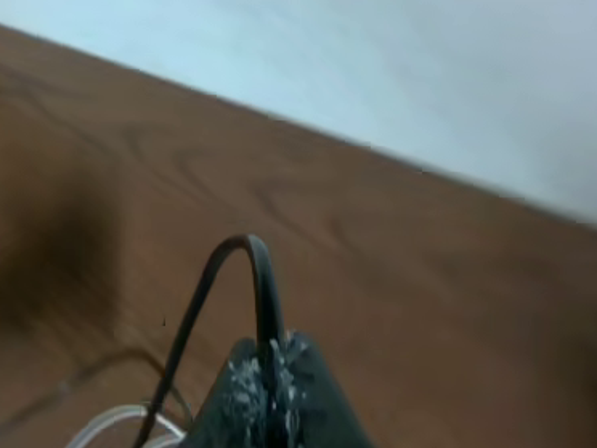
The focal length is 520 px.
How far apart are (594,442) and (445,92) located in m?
0.300

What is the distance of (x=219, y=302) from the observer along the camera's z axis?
0.484 m

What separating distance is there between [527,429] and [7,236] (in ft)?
1.733

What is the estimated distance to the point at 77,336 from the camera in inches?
18.55

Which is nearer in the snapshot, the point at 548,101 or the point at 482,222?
the point at 548,101

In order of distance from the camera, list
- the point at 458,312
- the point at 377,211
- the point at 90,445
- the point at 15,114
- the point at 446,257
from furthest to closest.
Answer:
the point at 15,114 > the point at 377,211 > the point at 446,257 > the point at 458,312 > the point at 90,445

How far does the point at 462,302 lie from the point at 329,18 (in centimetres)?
28.4

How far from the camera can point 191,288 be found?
0.496 metres

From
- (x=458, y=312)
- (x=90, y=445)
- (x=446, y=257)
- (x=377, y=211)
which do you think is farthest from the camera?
(x=377, y=211)

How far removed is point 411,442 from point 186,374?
187 mm

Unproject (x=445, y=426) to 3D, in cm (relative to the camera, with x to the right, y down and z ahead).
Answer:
(11.0, 15.3, 40.9)

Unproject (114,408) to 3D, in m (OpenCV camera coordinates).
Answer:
(-0.153, 0.154, 0.429)

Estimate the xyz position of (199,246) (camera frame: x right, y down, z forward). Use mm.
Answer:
(-101, 23, 526)

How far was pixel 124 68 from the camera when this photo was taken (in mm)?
724

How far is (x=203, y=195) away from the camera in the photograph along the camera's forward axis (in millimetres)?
567

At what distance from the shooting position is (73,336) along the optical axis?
18.56 inches

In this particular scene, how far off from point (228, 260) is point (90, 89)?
1.203ft

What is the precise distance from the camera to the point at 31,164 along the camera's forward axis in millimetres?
615

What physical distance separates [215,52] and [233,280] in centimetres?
27.5

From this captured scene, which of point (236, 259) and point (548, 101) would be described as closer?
point (548, 101)

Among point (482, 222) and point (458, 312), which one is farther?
point (482, 222)

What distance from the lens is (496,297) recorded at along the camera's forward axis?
0.471m

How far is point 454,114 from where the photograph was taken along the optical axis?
48.8cm
